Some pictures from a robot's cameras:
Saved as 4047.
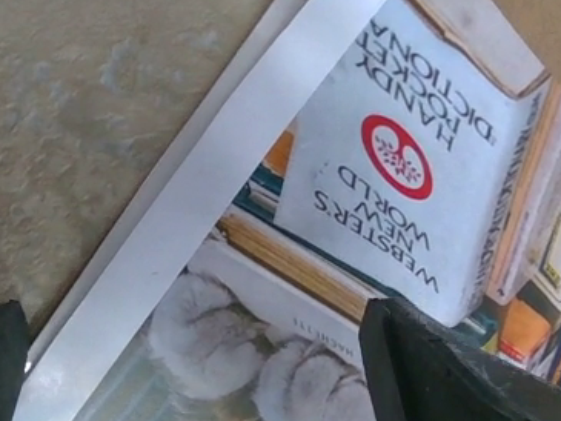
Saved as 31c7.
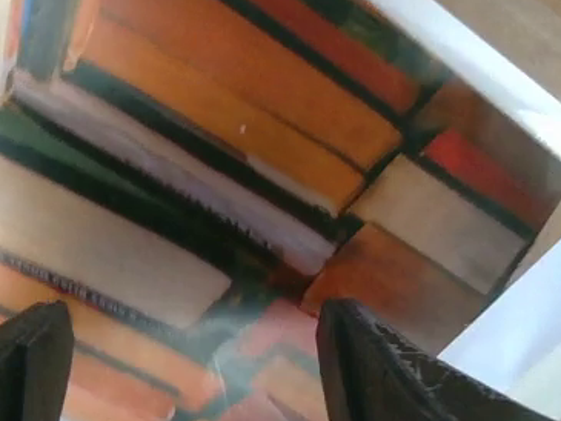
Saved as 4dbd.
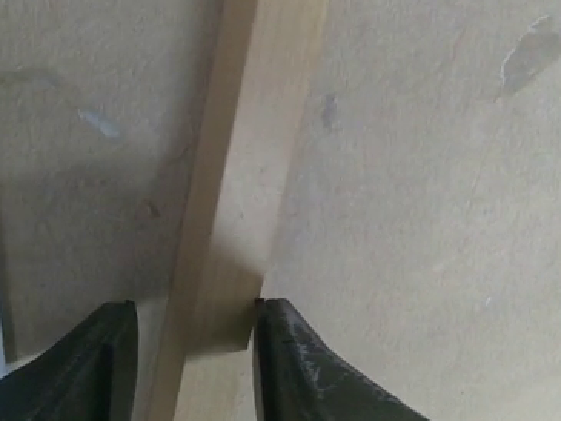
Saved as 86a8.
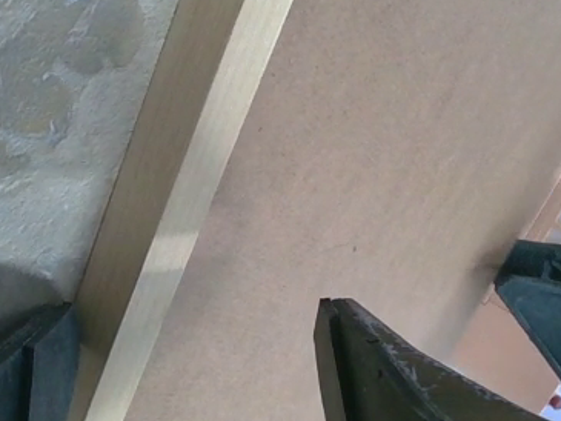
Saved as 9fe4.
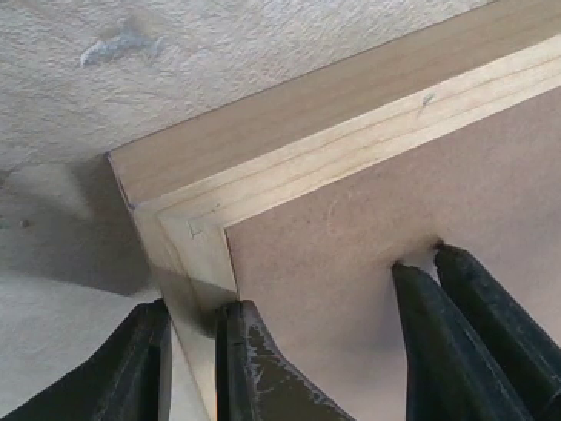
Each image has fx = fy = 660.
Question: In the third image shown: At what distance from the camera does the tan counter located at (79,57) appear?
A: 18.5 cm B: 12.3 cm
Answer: B

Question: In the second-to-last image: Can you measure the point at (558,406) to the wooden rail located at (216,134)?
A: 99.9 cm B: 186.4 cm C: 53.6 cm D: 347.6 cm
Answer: C

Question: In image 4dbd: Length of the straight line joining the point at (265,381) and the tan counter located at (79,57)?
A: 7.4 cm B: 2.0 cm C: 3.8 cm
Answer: A

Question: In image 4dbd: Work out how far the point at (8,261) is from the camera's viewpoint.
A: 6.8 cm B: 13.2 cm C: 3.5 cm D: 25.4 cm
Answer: B

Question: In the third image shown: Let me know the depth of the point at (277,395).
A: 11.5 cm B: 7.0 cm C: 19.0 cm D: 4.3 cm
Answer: A

